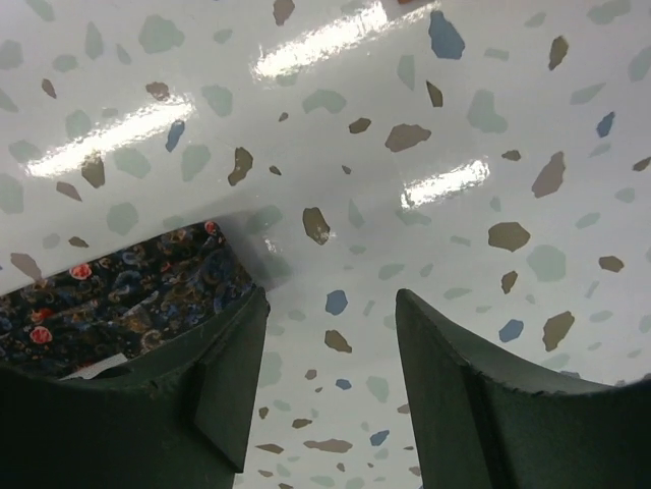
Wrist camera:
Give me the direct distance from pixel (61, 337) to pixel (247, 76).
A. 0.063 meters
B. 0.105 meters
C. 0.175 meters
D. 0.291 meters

C.

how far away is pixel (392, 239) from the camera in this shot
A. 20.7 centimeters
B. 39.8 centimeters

A.

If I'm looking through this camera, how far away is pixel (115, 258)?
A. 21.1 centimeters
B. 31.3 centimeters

A.

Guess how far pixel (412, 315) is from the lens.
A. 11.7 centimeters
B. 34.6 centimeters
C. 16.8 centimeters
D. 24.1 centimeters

A.

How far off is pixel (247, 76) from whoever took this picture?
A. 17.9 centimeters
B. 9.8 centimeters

A.

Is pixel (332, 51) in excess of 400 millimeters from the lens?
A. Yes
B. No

B.

